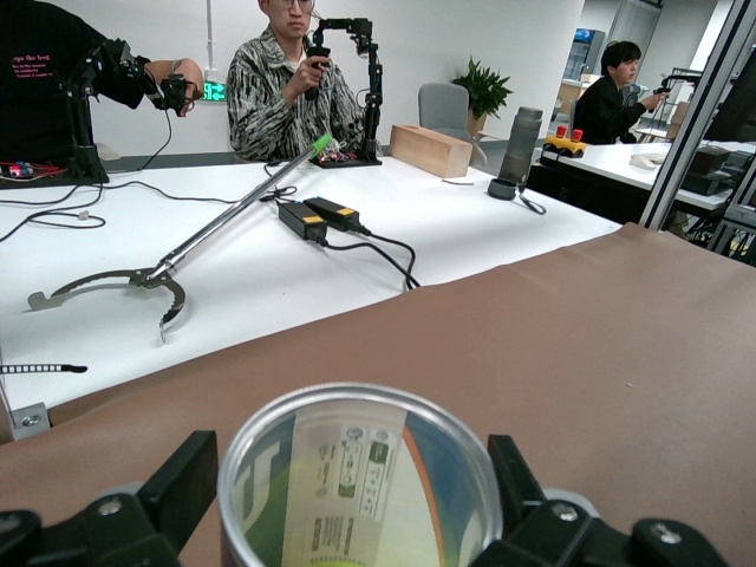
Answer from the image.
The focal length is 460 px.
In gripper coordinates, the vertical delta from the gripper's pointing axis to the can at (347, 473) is 0.2 centimeters down.
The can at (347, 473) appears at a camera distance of 16.1 centimeters.
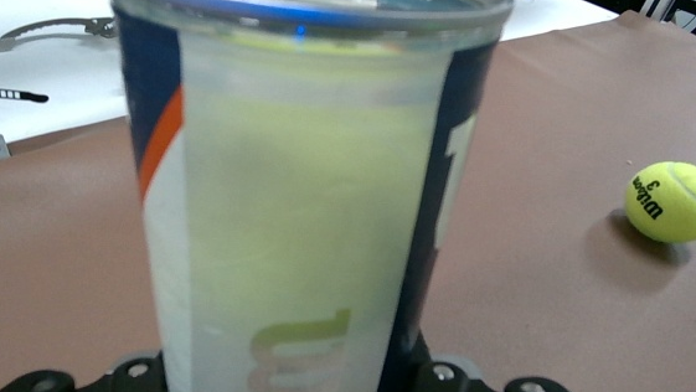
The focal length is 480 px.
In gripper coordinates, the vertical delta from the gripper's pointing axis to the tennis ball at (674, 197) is 1.9 centimeters up.
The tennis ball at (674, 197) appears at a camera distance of 36.7 centimeters.
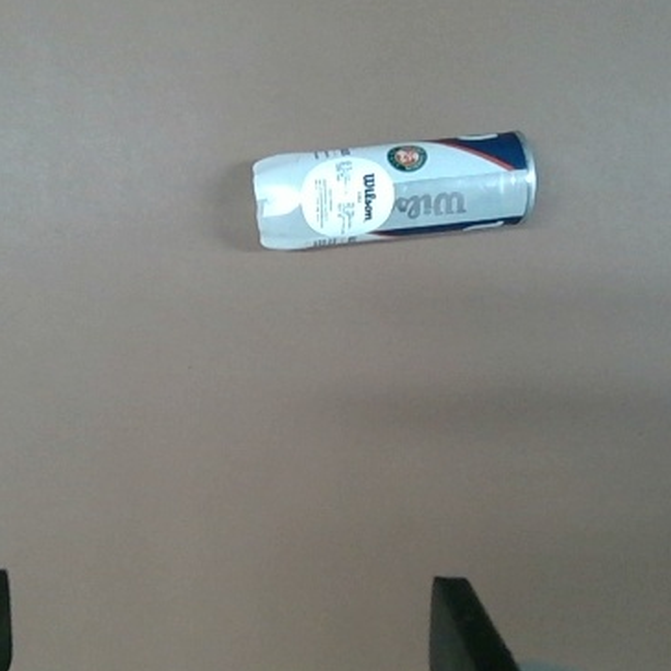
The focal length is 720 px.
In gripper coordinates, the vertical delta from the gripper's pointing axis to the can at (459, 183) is 15.2 centimeters up.
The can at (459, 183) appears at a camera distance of 53.7 centimeters.
